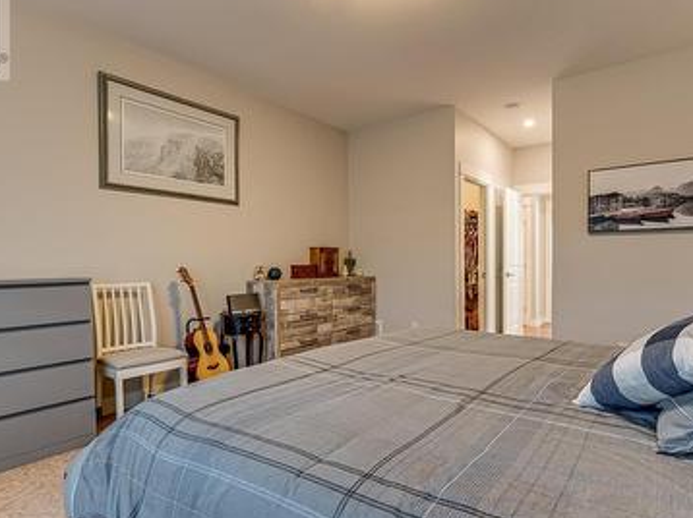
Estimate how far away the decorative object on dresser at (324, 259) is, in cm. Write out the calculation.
Endpoints: (309, 261), (339, 261)
Actual size ≈ 31.6 cm
Size in the image = 339 - 309 = 30 px
Focal length ≈ 430 px
Depth = focal length × actual size / size in the image = 430 × 31.6 / 30 = 452.9 cm
